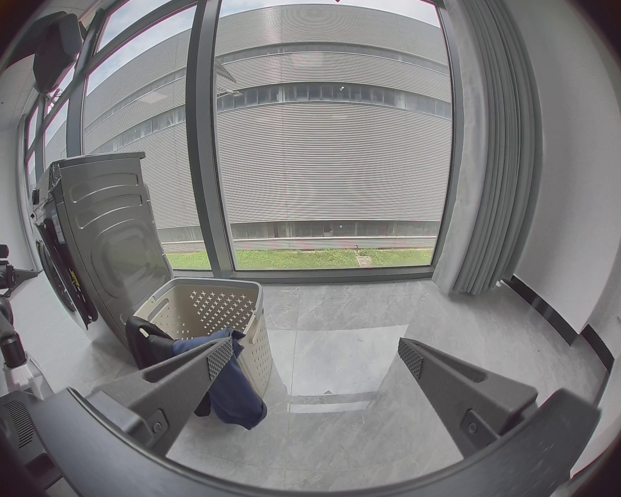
Q1. Estimate the distance from the camera to the basket near x=185, y=289. Use cm. Just the number.
A1. 57.0

Q2. What's the straight distance from the basket near x=185, y=289 over to point x=328, y=133 in cm? Just the number.
A2. 99.0

Q3. Check if point x=328, y=133 is closer to camera than point x=410, y=242. Answer yes or no.
A3. yes

Q4. How much deeper does point x=348, y=246 sit in the image than point x=309, y=412 in cm? Just the number.
A4. 68.4

Q5. does point x=209, y=129 sit further than 53 cm away from the lens
Answer yes or no.
A5. yes

Q6. How far is point x=408, y=301 from where the picture was taken in cm? Just the number.
A6. 93.3

Q7. How much is the distance from point x=410, y=242 to point x=348, y=246 in cm? Just the number.
A7. 43.8

